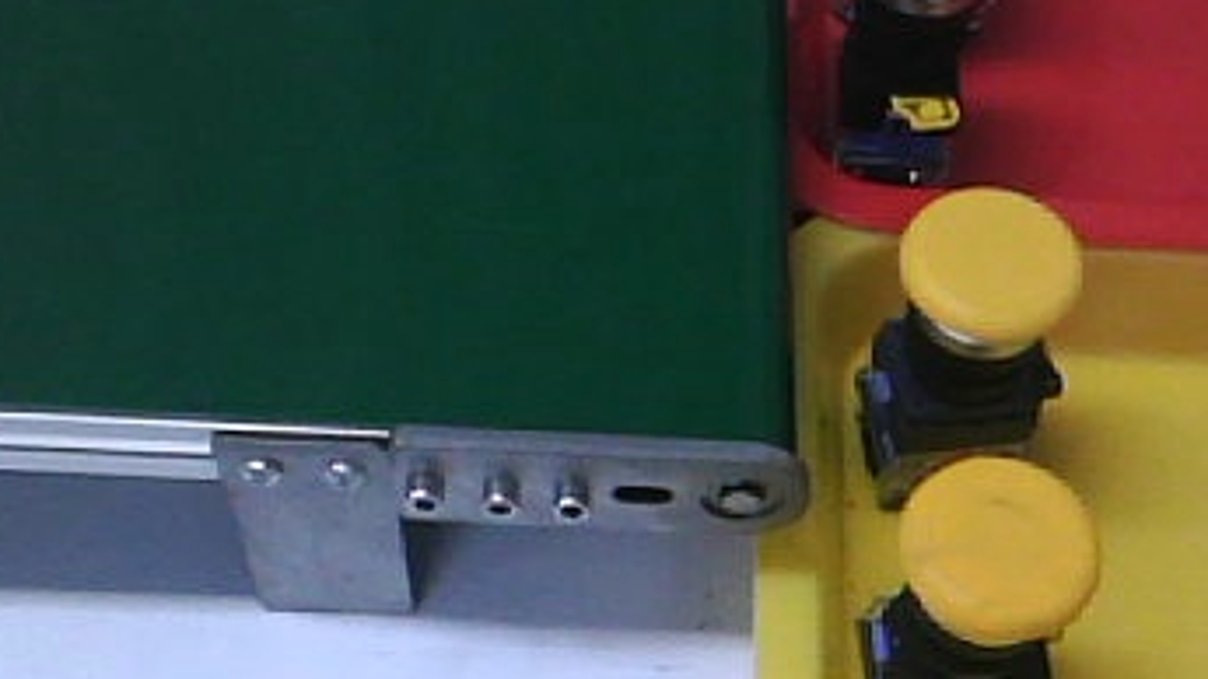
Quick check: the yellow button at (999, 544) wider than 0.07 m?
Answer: no
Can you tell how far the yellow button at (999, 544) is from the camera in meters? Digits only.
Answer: 0.315
